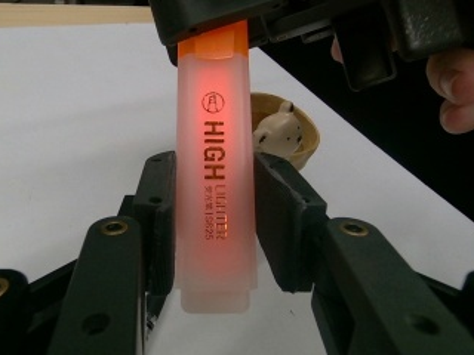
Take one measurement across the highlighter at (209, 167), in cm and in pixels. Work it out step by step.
Real size ≈ 2.2 cm
Edges: (177, 167), (252, 167)
Size in pixels = 252 − 177 = 75 px
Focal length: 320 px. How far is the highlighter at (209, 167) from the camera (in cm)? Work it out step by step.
Distance = focal length × real size / size in pixels = 320 × 2.2 / 75 = 9.4 cm
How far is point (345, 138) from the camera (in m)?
0.397
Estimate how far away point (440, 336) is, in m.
0.046
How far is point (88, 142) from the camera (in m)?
0.263
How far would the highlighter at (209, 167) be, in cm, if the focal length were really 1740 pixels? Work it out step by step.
Distance = focal length × real size / size in pixels = 1740 × 2.2 / 75 = 51.0 cm
